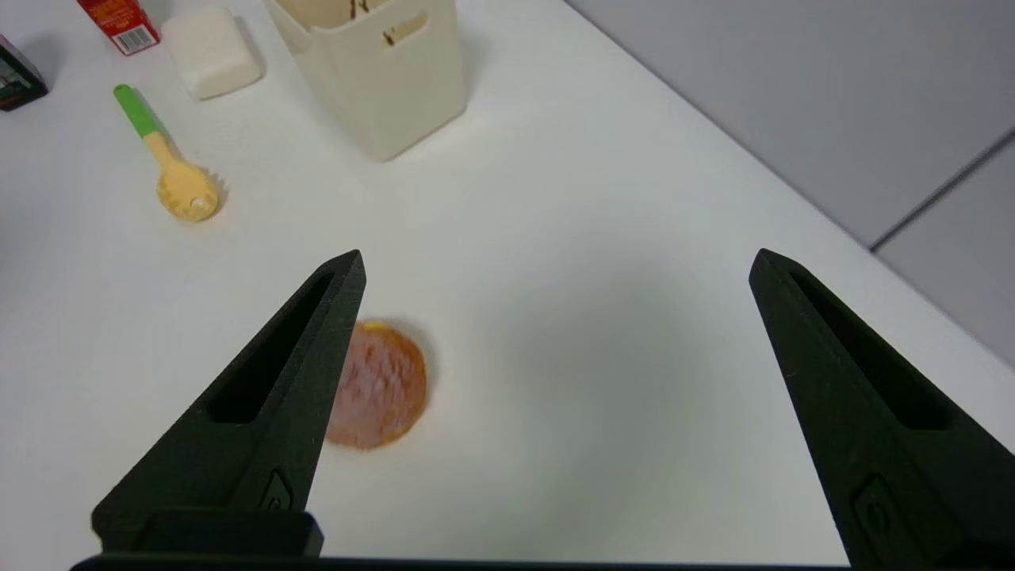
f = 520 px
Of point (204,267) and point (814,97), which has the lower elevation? Point (204,267)
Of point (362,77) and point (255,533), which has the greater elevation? Point (255,533)
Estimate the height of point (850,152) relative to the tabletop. 5.9 centimeters
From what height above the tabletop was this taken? 32.8 centimeters
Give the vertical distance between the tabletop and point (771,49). 8.5 centimeters
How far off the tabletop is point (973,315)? 2.3 centimeters
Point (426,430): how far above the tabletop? 0.0 centimeters
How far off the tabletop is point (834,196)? 2.2 centimeters
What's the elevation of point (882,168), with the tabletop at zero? 6.5 centimeters
